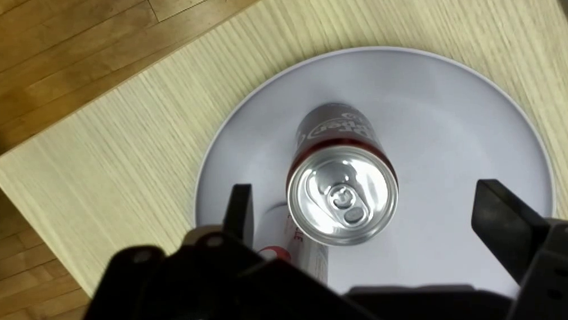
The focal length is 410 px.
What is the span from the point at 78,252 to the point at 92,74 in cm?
81.2

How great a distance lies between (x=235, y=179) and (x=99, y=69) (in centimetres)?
87.7

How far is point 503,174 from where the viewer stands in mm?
298

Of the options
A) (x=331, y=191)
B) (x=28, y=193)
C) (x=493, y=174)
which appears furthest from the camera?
(x=28, y=193)

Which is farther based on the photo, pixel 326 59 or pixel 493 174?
pixel 493 174

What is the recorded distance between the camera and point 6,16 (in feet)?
3.299

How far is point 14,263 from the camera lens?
49.60 inches

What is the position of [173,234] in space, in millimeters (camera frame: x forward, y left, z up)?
(341, 91, -61)

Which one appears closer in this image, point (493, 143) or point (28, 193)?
point (493, 143)

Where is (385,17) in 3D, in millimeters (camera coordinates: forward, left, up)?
(272, -68, 95)

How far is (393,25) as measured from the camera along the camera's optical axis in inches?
10.77

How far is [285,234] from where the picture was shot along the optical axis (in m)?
0.274

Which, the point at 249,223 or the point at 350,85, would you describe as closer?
the point at 249,223

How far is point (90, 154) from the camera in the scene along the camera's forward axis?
1.055ft

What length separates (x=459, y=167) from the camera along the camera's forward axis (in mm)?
300

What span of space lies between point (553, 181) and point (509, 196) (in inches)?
7.18

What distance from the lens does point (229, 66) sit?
0.291 m

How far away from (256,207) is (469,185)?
16.1 centimetres

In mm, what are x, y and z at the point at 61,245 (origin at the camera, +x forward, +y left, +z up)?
(352, 189, -72)

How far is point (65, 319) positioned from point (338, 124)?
4.636ft

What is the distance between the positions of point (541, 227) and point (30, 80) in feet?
3.969

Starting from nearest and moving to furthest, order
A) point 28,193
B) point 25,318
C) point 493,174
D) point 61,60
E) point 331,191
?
point 331,191 < point 493,174 < point 28,193 < point 61,60 < point 25,318

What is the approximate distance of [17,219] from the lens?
1.205 meters
